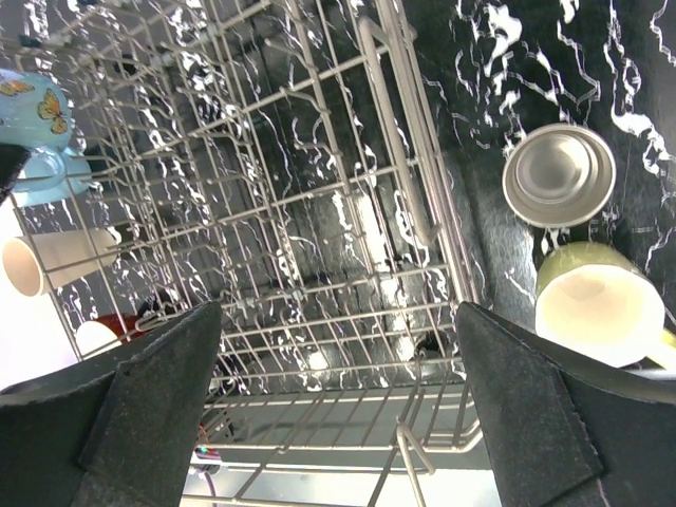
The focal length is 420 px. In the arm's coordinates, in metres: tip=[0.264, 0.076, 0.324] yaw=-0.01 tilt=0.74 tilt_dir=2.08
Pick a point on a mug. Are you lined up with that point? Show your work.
Mug: pixel (34, 106)
Spot straight below the gripper: (433, 234)
Offset right in the picture ≈ -0.382 m
Offset up in the picture ≈ 0.104 m
Picture right, in the arm's axes = (cos(yaw), sin(yaw)) = (cos(-0.01), sin(-0.01)) = (1.000, -0.010)
Picture up, in the arm's axes = (-sin(yaw), cos(yaw)) = (0.010, 1.000)
Move = offset right * picture right + offset up * picture up = -0.382 * (1.000, -0.010) + 0.104 * (0.010, 1.000) = (-0.381, 0.108) m
Target = tip + move = (0.264, 0.076) + (-0.381, 0.108) = (-0.117, 0.184) m
Length of the move = sqrt((-0.381)^2 + 0.108^2) = 0.396 m
Lined up (within 0.02 m)? 0.396 >= 0.02, so no
